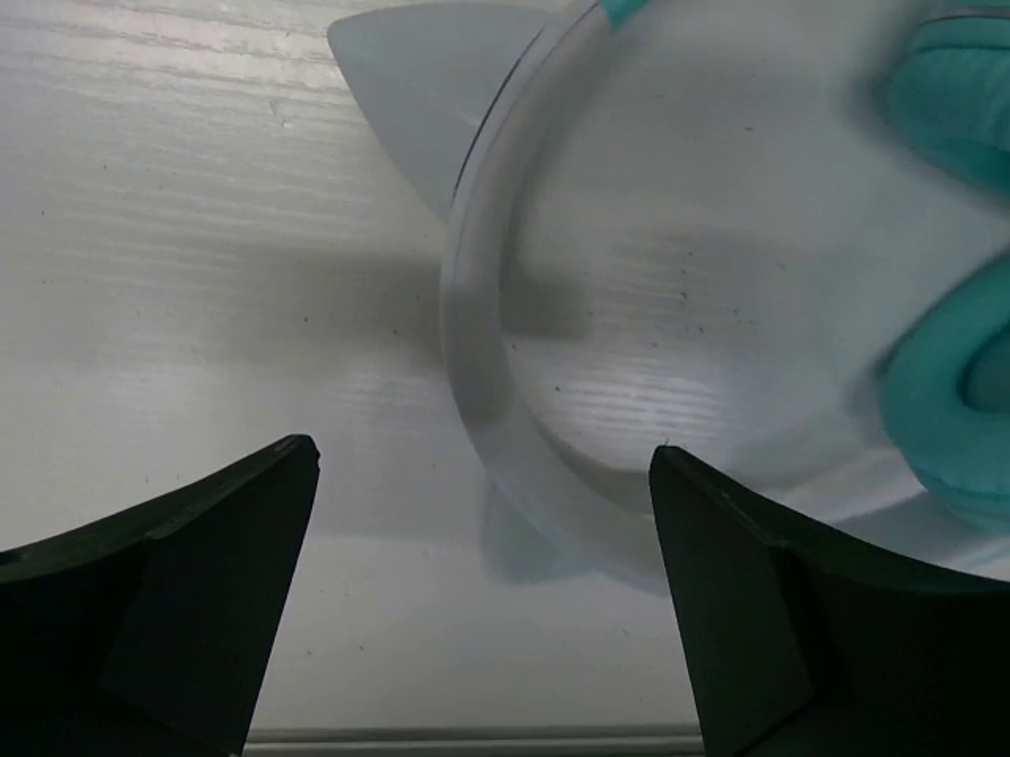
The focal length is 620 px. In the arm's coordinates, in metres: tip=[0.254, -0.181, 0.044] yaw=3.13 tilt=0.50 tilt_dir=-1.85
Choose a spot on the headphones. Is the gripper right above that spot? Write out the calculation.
Headphones: pixel (944, 393)
Spot straight below the gripper: (466, 391)
Gap right in the image: about 0.127 m
Gap up in the image: about 0.007 m
Image right, in the arm's axes = (cos(yaw), sin(yaw)) = (cos(3.13), sin(3.13)) = (-1.000, 0.012)
Image up, in the arm's axes = (-sin(yaw), cos(yaw)) = (-0.012, -1.000)
Move = gap right * image right + gap up * image up = 0.127 * (-1.000, 0.012) + 0.007 * (-0.012, -1.000) = (-0.127, -0.005) m
Target = tip + move = (0.254, -0.181) + (-0.127, -0.005) = (0.127, -0.186) m
Length of the move = sqrt((-0.127)^2 + (-0.005)^2) = 0.127 m
Lined up (within 0.02 m)? 0.127 >= 0.02, so no
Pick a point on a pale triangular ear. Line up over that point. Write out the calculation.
Pale triangular ear: pixel (426, 70)
Spot straight below the gripper: (466, 391)
Gap right in the image: about -0.009 m
Gap up in the image: about 0.085 m
Image right, in the arm's axes = (cos(yaw), sin(yaw)) = (cos(3.13), sin(3.13)) = (-1.000, 0.012)
Image up, in the arm's axes = (-sin(yaw), cos(yaw)) = (-0.012, -1.000)
Move = gap right * image right + gap up * image up = -0.009 * (-1.000, 0.012) + 0.085 * (-0.012, -1.000) = (0.008, -0.085) m
Target = tip + move = (0.254, -0.181) + (0.008, -0.085) = (0.262, -0.266) m
Length of the move = sqrt(0.008^2 + (-0.085)^2) = 0.085 m
Lined up already (within 0.02 m)? 0.085 >= 0.02, so no
